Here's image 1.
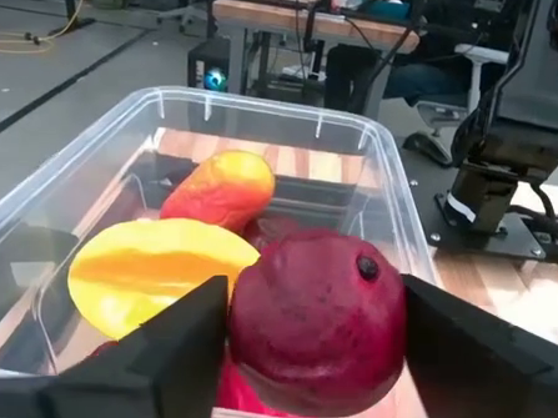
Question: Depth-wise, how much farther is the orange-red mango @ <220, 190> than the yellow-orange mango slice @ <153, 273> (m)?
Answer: 0.068 metres.

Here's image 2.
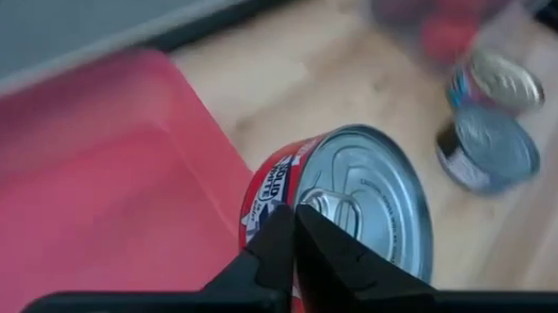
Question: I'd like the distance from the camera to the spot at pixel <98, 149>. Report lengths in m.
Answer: 0.255 metres.

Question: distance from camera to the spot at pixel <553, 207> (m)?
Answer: 0.345 metres.

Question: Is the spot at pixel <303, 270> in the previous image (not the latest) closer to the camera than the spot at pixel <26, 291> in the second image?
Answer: Yes.

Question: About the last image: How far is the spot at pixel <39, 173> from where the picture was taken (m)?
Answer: 0.233 metres.

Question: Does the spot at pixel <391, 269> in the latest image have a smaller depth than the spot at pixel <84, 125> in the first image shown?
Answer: Yes.

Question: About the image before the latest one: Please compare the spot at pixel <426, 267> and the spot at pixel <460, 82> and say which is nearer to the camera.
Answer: The spot at pixel <426, 267>.

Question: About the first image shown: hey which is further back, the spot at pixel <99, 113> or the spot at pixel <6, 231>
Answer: The spot at pixel <99, 113>.

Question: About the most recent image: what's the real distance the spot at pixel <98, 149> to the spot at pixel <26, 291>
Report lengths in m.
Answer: 0.105 metres.

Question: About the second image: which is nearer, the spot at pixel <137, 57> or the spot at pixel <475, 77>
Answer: The spot at pixel <137, 57>.

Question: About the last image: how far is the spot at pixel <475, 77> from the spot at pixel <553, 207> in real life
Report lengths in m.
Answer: 0.149 metres.

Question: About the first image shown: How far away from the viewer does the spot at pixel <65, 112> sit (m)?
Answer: 2.522 metres.

